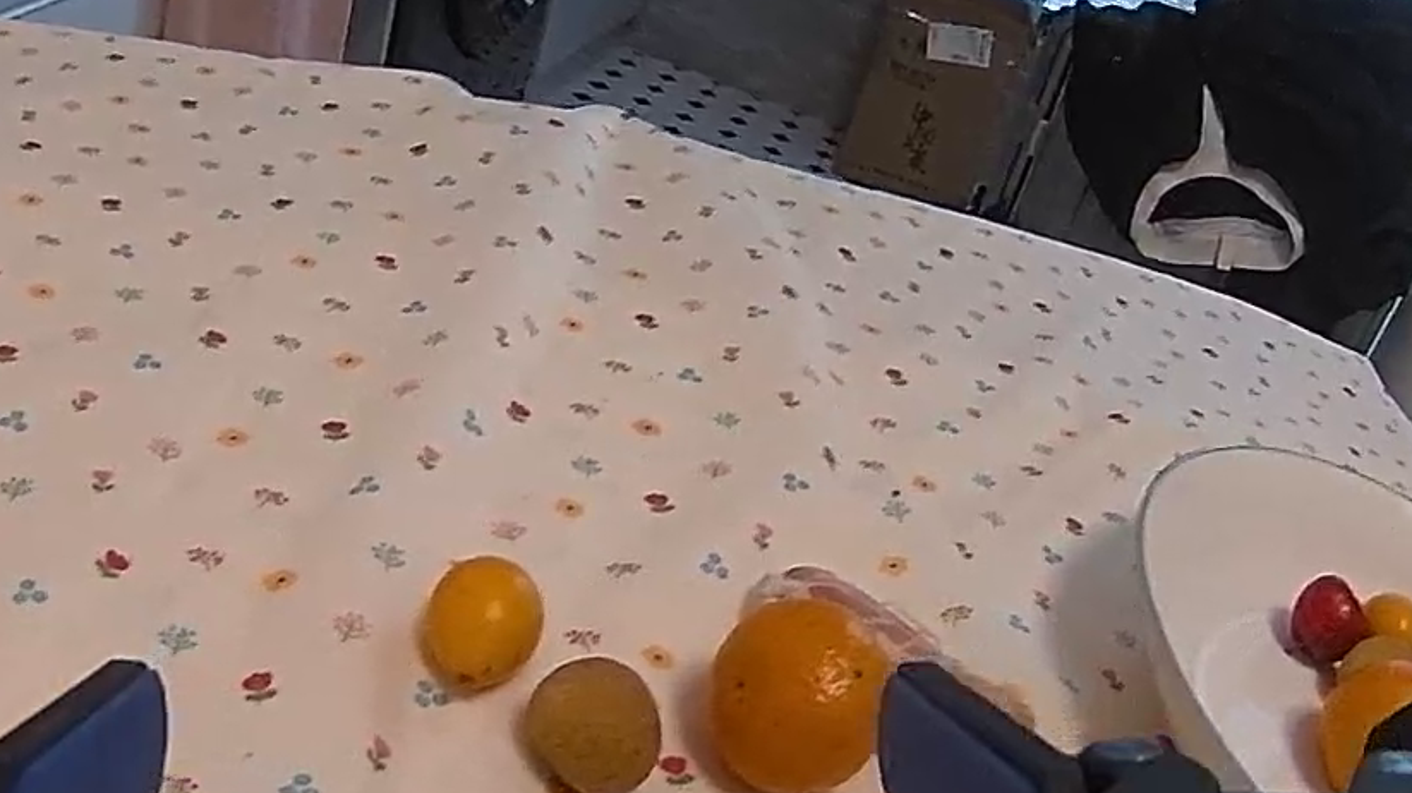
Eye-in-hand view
1. If you trim the photo inward from its right edge, which gets cut off first, the small yellow fruit seen at (x=477, y=627) or the orange seen at (x=793, y=673)?
the orange
2. Of two statements, 'the small yellow fruit seen at (x=477, y=627) is left of the centre' and 'the small yellow fruit seen at (x=477, y=627) is right of the centre', which is true, the first or the second?
the first
